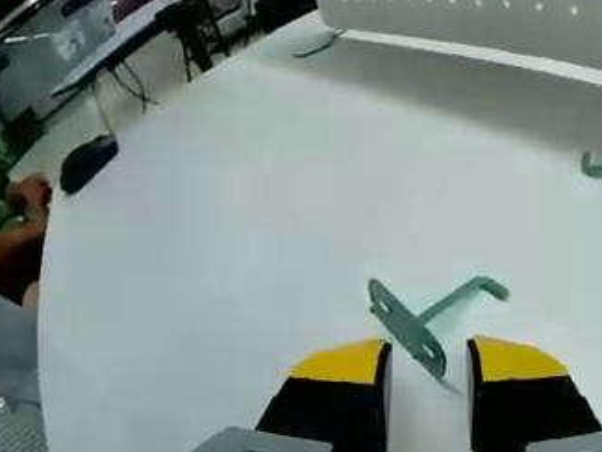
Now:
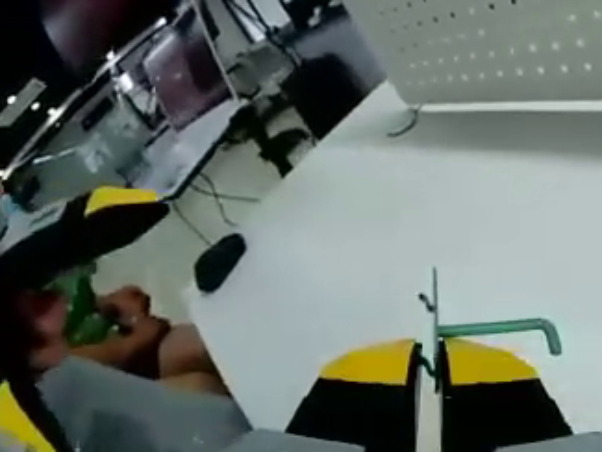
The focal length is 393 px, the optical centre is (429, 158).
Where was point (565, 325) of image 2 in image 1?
hidden
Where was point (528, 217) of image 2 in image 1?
[385, 188]
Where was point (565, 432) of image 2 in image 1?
on the gripper
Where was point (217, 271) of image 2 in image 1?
[80, 173]
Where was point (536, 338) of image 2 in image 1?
hidden
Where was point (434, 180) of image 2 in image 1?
[306, 113]
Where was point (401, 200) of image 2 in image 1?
[261, 130]
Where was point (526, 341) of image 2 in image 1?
hidden
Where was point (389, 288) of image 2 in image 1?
[195, 235]
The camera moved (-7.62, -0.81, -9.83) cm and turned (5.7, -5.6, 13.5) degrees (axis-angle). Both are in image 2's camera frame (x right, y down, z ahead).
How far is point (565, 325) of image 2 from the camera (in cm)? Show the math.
Same point in image 1: hidden, so can't triangulate
Depth ≈ 21.7 cm
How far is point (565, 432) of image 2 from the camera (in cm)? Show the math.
Same point in image 1: it moves with the camera, so can't triangulate
Depth ≈ 5.6 cm
